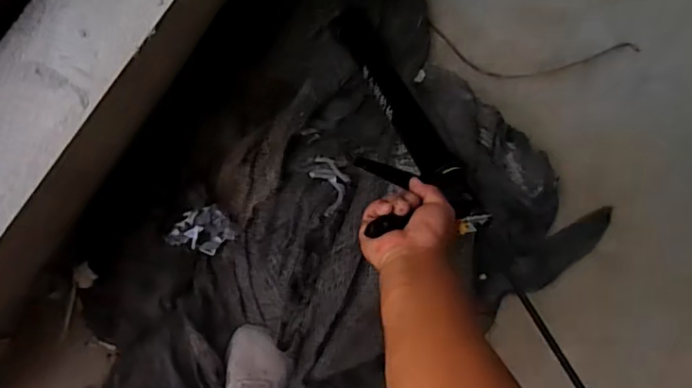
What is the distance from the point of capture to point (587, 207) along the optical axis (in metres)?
1.253

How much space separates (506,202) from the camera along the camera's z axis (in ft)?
3.687

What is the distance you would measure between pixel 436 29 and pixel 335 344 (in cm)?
61.6

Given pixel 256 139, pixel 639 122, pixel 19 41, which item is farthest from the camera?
pixel 639 122

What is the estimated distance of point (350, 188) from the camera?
982 mm

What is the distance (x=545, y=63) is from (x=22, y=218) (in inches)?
36.50

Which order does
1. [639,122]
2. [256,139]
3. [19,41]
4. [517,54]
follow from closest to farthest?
[19,41] → [256,139] → [517,54] → [639,122]

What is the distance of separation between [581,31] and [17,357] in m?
1.199

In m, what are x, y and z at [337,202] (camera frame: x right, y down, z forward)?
(-0.015, 0.015, 0.973)

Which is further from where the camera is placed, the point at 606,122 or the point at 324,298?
the point at 606,122

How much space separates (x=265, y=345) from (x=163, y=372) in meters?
0.182

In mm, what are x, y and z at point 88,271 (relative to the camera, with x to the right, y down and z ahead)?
(-444, 133, 965)

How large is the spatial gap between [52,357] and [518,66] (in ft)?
3.338

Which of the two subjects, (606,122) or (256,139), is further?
(606,122)

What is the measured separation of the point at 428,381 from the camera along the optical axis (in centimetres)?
40.7

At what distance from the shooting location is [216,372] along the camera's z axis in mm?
1007

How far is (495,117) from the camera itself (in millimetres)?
1100

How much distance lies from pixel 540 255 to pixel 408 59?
0.492 metres

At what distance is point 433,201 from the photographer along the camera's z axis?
61.7 centimetres

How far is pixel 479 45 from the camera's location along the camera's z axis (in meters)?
1.073

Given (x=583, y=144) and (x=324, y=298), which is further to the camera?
(x=583, y=144)

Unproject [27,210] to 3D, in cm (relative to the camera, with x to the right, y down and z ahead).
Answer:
(-34.7, 1.9, 60.7)

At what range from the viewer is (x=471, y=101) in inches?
41.85
